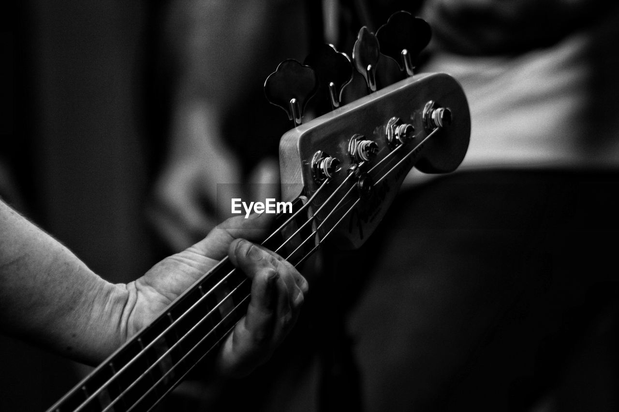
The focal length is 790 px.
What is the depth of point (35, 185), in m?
0.681
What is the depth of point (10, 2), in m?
0.660
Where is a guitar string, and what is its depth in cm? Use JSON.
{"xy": [231, 272], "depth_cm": 48.3}
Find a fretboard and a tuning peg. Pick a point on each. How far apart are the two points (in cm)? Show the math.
Fretboard: pixel (170, 344), depth ≈ 46.2 cm
Tuning peg: pixel (291, 88), depth ≈ 50.2 cm
Offset in the image plane ≈ 17.0 cm
Depth offset = 50.2 − 46.2 = 4.0 cm
Distance = √(offset in the image plane² + depth offset²) = √(17.0² + 4.0²) = 17.5 cm
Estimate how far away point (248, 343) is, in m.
0.493
